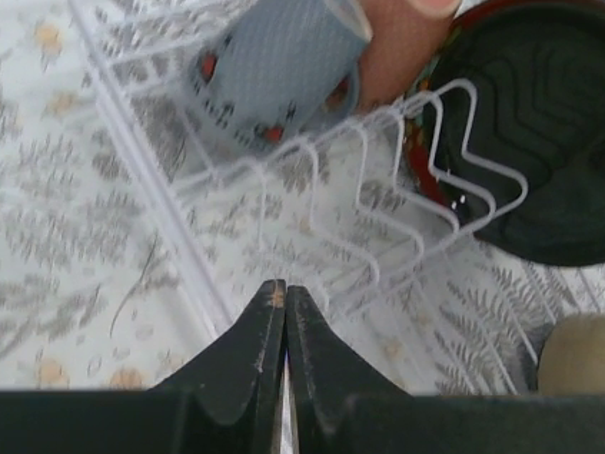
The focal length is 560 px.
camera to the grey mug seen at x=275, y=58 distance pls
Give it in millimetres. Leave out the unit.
272
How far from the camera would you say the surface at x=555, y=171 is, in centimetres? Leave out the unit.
32.9
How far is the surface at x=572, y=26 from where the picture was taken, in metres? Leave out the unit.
0.323
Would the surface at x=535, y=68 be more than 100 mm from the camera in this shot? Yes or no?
yes
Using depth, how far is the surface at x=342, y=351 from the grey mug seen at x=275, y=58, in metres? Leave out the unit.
0.204
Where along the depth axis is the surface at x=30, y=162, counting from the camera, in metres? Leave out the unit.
0.304
